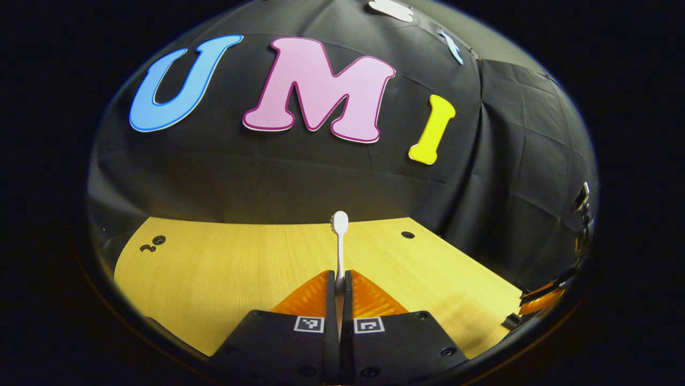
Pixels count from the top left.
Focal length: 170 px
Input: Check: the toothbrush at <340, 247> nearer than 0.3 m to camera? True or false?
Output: True.
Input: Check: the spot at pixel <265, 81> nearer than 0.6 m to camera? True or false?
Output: True.
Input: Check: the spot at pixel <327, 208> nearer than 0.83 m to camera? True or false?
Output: True.
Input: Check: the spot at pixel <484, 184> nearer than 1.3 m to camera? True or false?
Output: True.
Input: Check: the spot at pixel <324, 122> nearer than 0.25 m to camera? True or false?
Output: False.
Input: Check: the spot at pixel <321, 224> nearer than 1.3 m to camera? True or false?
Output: True.
